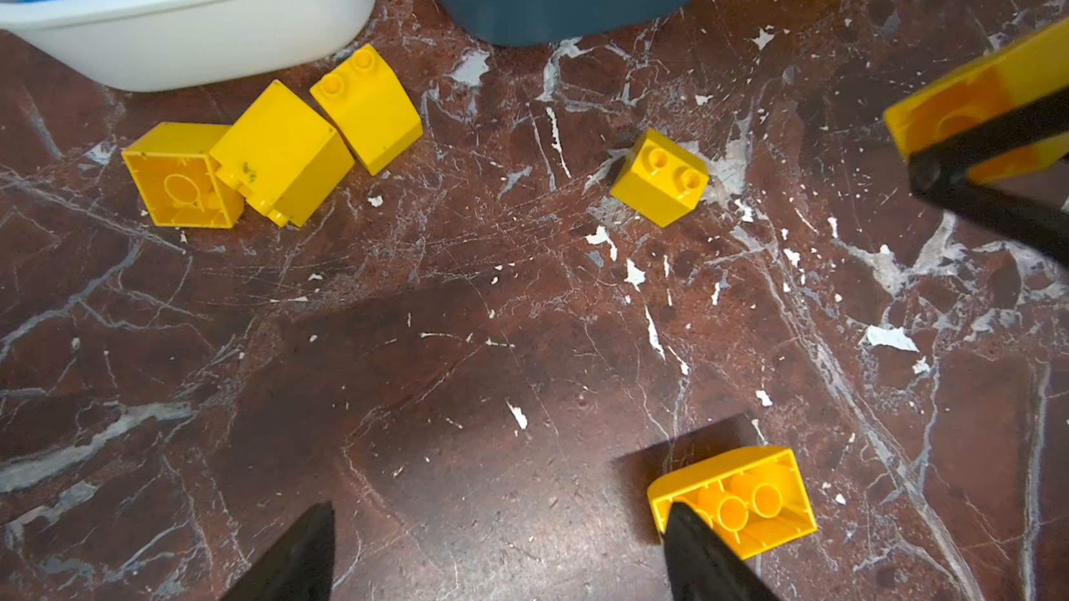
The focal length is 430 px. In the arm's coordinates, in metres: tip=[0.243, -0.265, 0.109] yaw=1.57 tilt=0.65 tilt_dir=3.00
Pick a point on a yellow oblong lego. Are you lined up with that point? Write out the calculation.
Yellow oblong lego: at (746, 501)
Where the gripper would land if it went straight down: (473, 445)
Error right in the image ≈ 0.112 m
Error up in the image ≈ -0.020 m
Image right, in the arm's axes = (cos(yaw), sin(yaw)) = (cos(1.57), sin(1.57)) = (0.001, 1.000)
Image up, in the arm's axes = (-sin(yaw), cos(yaw)) = (-1.000, 0.001)
Move = error right * image right + error up * image up = 0.112 * (0.001, 1.000) + (-0.020) * (-1.000, 0.001) = (0.020, 0.112) m
New position = tip + move = (0.243, -0.265) + (0.020, 0.112) = (0.263, -0.153) m
Length of the move = sqrt(0.020^2 + 0.112^2) = 0.114 m
Lined up (within 0.02 m)? 0.114 >= 0.02, so no
